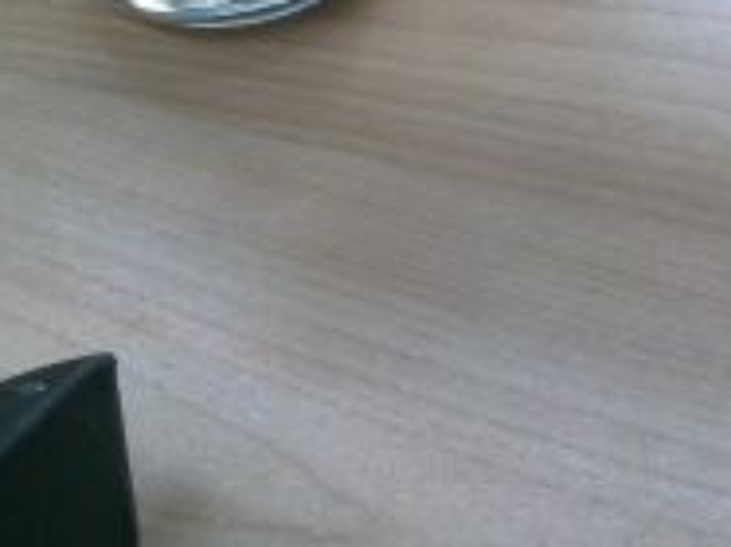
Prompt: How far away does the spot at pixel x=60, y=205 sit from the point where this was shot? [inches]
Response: approximately 4.9 inches

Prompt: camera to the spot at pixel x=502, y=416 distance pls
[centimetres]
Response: approximately 10.0 centimetres

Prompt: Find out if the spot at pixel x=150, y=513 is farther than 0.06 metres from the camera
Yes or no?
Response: yes

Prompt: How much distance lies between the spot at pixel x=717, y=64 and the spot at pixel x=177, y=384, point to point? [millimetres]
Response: approximately 90 millimetres

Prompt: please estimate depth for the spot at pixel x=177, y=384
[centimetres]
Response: approximately 10.8 centimetres

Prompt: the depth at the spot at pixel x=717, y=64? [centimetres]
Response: approximately 12.5 centimetres

